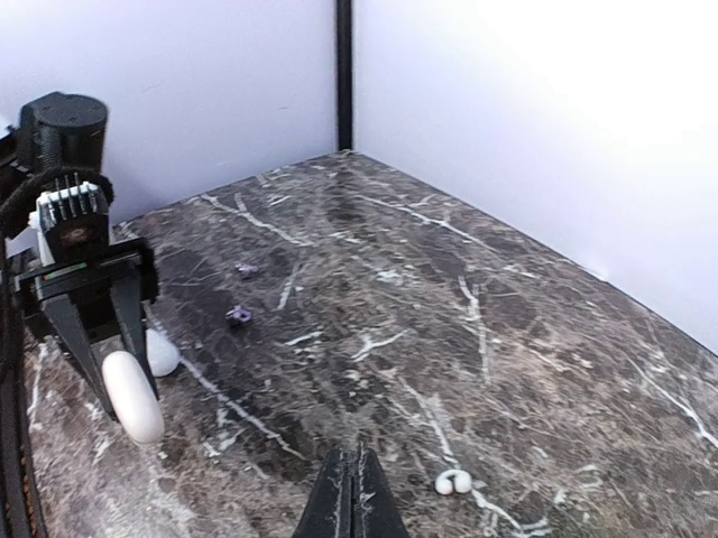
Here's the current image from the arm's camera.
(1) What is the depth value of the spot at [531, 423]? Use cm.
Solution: I'd estimate 30.9 cm.
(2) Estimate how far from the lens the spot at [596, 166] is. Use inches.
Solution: It's 17.9 in away.
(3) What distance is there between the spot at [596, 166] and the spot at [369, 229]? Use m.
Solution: roughly 0.350 m
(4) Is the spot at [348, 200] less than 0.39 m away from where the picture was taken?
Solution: No
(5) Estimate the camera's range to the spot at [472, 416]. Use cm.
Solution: 32.0 cm.
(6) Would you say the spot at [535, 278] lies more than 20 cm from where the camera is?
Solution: Yes
